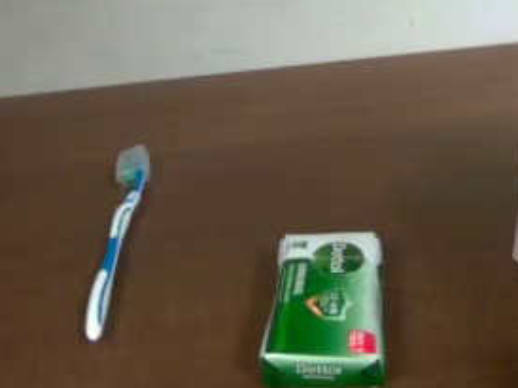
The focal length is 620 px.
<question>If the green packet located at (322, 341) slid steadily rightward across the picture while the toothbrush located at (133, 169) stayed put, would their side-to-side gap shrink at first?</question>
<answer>no</answer>
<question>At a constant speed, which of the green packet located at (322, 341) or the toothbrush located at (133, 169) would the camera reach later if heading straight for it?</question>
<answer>the toothbrush</answer>
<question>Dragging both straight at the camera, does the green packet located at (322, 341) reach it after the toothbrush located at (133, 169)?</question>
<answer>no</answer>
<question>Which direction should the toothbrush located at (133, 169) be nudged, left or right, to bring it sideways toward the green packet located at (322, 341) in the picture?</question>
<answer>right</answer>
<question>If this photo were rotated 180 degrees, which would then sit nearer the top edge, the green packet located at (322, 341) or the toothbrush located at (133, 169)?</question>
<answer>the green packet</answer>
